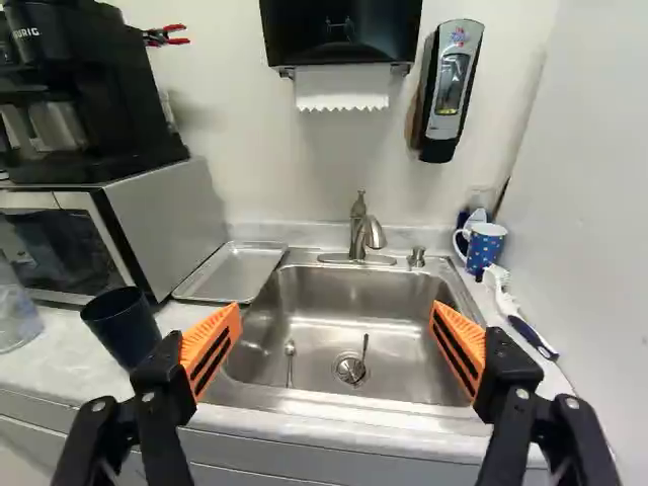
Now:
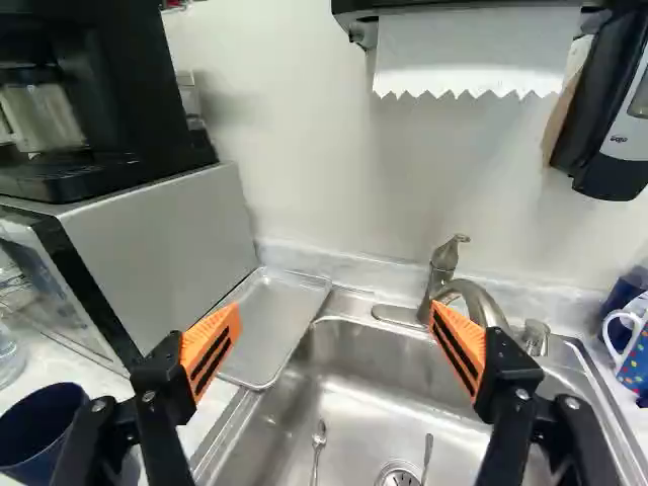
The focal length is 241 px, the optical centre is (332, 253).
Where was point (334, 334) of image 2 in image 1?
[293, 277]
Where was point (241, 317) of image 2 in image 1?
[218, 275]
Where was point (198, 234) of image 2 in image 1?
[178, 208]
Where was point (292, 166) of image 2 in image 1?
[246, 155]
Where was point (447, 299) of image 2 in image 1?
[364, 233]
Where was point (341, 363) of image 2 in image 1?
[302, 304]
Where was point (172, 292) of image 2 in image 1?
[163, 251]
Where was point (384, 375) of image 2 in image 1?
[334, 305]
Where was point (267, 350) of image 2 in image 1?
[244, 289]
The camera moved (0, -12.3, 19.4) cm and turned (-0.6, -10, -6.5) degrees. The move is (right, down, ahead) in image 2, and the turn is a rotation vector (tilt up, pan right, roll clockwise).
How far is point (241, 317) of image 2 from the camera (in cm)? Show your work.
Same point in image 1: (218, 275)
Lens distortion: small
Without the rotation = (218, 275) rotated by (0.6, 10, 6.5) degrees = (265, 261)
Shift in y = 261 − 317 = -56 px
Pixels from centre = 261 − 253 = 8 px
Depth = (focal length × move down − pixels from centre × move ahead) ÷ shift = (241 × (-12.3) − 8 × 19.4) ÷ (-56) = (-2964.3 − 155.2) ÷ (-56) = -3119.5 ÷ (-56) = 55.7 cm
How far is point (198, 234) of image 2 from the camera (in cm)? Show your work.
Same point in image 1: (178, 208)
Lens distortion: small
Without the rotation = (178, 208) rotated by (0.6, 10, 6.5) degrees = (237, 196)
Shift in x = 237 − 198 = 39 px
Pixels from centre = 237 − 332 = -95 px
Depth = (focal length × move right − pixels from centre × move ahead) ÷ shift = (241 × 0 − (-95) × 19.4) ÷ 39 = (0 − (-1843)) ÷ 39 = 1843 ÷ 39 = 47.3 cm
